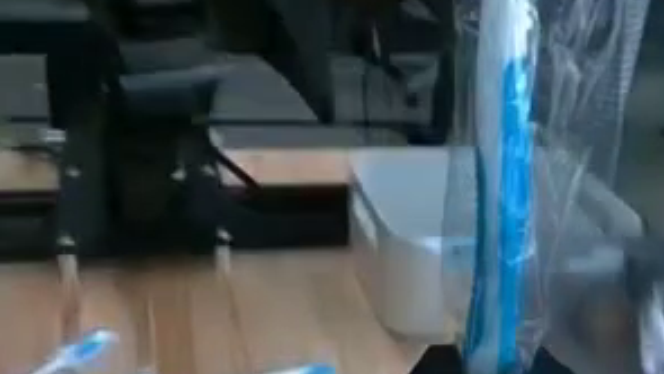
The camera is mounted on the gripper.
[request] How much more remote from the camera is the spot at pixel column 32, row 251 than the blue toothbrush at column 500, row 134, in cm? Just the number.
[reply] 44.4
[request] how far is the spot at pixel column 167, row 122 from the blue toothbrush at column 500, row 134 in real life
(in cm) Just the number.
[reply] 45.4
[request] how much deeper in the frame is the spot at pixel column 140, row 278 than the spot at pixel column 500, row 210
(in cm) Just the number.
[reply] 44.0
